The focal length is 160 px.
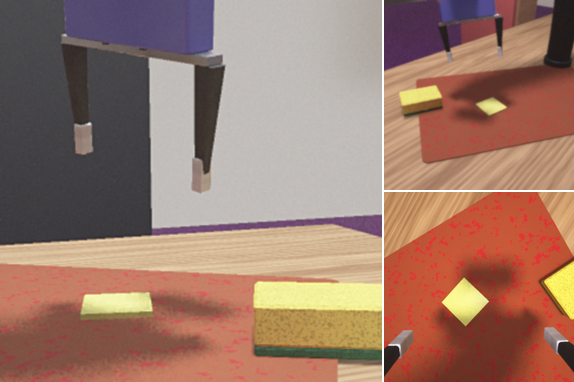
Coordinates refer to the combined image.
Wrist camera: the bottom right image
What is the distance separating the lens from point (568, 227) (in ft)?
0.724

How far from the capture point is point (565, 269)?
18.8cm

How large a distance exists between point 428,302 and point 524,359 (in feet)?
0.552

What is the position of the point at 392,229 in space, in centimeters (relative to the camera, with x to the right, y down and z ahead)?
(-14.6, -9.7, 27.5)

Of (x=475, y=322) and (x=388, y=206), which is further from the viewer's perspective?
(x=388, y=206)

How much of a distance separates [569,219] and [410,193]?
0.254 m

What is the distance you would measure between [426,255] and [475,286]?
0.096 metres

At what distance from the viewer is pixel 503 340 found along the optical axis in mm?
233

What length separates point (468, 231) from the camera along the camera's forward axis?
0.246 m

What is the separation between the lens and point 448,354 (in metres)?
0.250

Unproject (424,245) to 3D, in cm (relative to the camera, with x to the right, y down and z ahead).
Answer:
(-8.8, -6.7, 26.0)

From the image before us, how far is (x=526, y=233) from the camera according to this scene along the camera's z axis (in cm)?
22.9

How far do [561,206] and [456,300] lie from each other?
0.667 feet

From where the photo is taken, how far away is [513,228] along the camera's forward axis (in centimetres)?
23.2

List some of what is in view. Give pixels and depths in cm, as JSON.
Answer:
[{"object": "tile", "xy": [465, 301], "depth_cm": 24.1}]

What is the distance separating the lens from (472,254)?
0.244m
